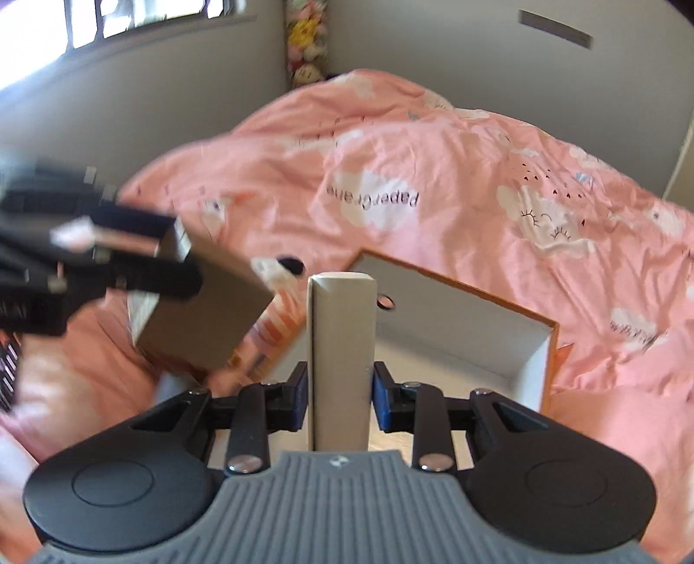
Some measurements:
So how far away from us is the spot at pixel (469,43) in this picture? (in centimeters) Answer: 136.3 centimeters
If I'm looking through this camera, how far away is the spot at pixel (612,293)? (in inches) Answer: 16.9 inches
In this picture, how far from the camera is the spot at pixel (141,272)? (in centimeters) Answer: 10.7 centimeters
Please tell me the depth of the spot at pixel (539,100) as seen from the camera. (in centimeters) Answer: 138.2 centimeters
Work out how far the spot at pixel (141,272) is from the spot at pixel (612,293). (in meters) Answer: 0.642 meters
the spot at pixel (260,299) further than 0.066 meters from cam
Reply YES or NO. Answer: YES
